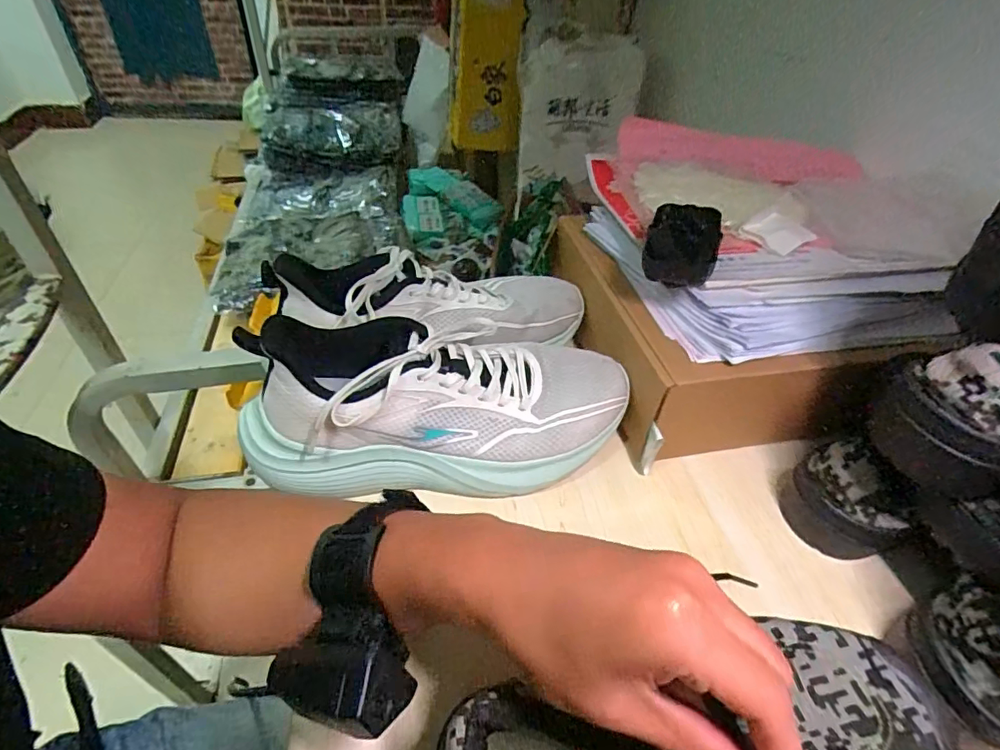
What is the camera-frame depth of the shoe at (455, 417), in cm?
36.1
